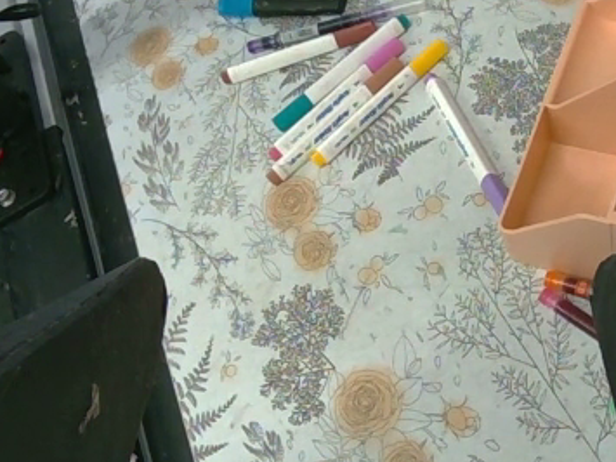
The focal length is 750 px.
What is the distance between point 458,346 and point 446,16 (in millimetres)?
243

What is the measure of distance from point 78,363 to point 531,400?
0.332 meters

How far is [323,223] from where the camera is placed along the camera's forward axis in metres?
0.494

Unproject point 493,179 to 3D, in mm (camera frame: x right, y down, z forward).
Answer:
(114, -31, 451)

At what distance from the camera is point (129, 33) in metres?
0.644

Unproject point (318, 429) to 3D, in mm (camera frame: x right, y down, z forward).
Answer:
(7, 113, 437)

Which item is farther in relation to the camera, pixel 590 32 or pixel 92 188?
pixel 92 188

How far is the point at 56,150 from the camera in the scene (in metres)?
0.610

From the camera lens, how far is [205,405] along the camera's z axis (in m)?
0.471

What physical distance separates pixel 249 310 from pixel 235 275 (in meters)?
0.028

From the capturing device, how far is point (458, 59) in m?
0.508

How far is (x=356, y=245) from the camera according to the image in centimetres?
47.7

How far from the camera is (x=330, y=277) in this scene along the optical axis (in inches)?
18.74

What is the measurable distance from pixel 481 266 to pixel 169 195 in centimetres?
23.6

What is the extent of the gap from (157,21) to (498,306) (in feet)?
1.269

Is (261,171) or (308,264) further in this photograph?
(261,171)

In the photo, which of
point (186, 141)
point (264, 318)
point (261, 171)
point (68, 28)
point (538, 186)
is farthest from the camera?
point (68, 28)

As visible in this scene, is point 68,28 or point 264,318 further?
point 68,28

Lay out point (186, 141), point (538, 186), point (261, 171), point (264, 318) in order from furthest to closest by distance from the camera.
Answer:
point (186, 141) > point (261, 171) > point (264, 318) > point (538, 186)

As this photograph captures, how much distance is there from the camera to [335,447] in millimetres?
430

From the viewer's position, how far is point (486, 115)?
1.580ft

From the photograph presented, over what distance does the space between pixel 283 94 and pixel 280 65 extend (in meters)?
0.025

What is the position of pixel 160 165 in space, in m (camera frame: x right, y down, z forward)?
(-0.108, -0.049, 0.567)
